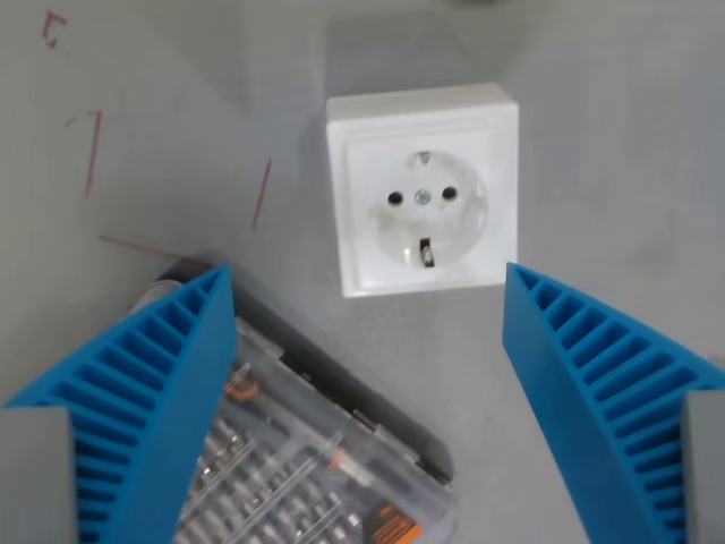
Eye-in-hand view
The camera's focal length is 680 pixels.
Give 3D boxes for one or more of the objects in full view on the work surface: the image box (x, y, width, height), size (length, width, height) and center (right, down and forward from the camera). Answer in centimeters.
1. white power socket: [327, 85, 191, 212]; [6.2, 5.9, 4.9]; [2.0, -3.2, 24.6] cm

